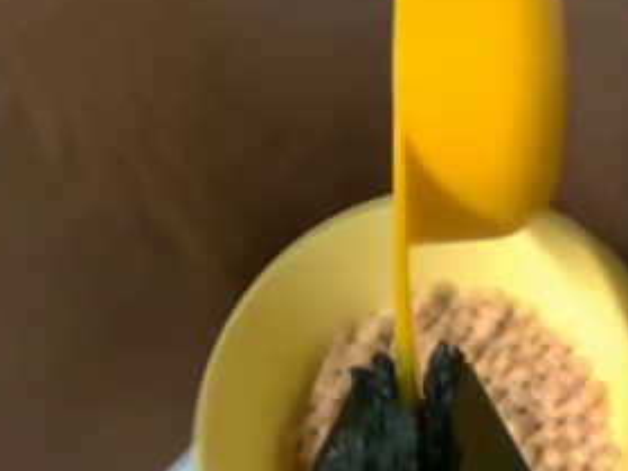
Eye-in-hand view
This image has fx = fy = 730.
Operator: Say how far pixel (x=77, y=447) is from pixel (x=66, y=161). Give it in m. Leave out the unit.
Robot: 0.155
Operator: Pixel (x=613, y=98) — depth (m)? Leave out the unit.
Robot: 0.313
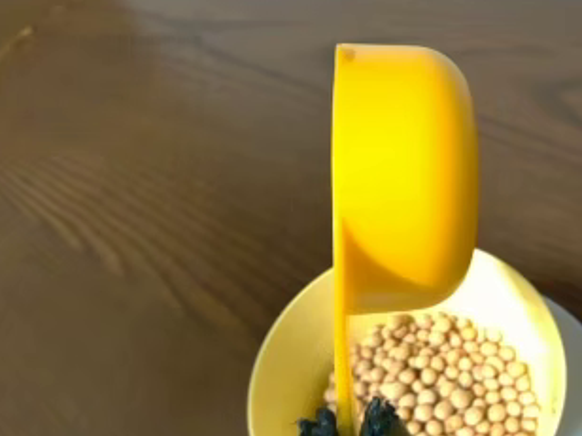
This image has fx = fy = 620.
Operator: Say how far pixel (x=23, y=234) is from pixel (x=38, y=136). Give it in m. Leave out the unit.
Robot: 0.147
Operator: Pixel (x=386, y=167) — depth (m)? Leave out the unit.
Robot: 0.102
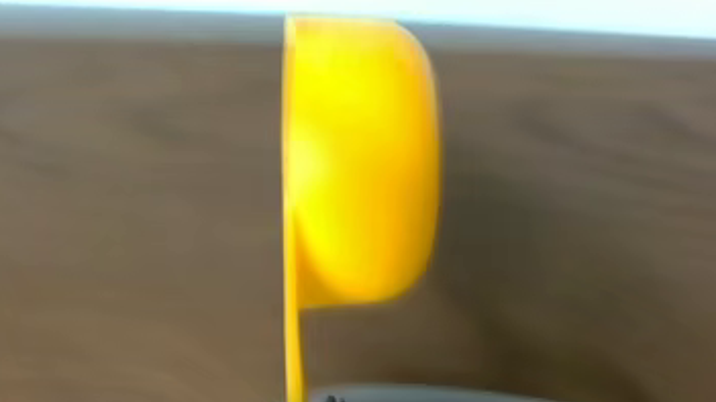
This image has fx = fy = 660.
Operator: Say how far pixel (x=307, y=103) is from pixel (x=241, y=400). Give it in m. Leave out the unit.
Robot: 0.217
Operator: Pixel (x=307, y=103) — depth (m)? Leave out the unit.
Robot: 0.107
